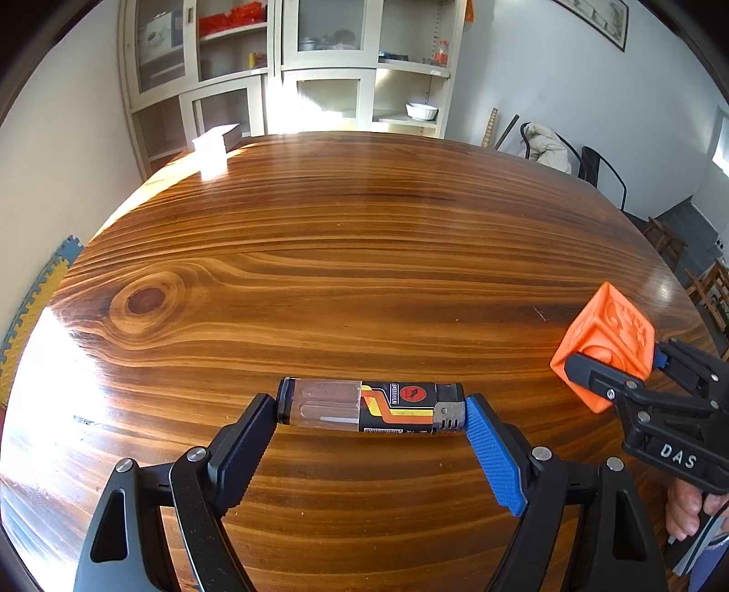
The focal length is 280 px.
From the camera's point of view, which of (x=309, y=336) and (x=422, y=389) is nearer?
(x=422, y=389)

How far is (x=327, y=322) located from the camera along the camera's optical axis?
16.6 centimetres

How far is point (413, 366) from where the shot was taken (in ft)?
0.50

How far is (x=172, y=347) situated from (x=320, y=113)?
1409 mm

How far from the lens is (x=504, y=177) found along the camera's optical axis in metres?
0.36

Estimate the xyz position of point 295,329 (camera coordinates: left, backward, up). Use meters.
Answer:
(0.043, -0.161, -0.005)

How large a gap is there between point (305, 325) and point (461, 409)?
3.91 inches

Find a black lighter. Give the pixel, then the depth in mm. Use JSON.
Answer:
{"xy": [397, 405], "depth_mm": 113}

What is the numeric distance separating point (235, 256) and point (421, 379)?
16.4 centimetres

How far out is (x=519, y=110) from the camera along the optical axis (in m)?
1.31

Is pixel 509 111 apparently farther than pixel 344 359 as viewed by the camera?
Yes

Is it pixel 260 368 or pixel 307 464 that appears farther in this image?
pixel 260 368

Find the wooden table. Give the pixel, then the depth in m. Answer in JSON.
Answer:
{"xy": [365, 237], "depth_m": 0.221}

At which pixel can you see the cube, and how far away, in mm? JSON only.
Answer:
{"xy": [606, 328], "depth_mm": 115}

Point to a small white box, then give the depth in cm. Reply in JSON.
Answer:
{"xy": [214, 144], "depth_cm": 34.1}

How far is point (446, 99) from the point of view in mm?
1048

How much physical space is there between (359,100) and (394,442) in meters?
1.42

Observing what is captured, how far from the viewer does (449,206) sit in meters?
0.27

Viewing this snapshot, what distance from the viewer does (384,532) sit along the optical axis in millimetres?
98

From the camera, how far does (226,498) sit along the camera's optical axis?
0.06 m

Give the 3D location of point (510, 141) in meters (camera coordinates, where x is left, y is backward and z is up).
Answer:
(-0.953, -1.436, 1.214)
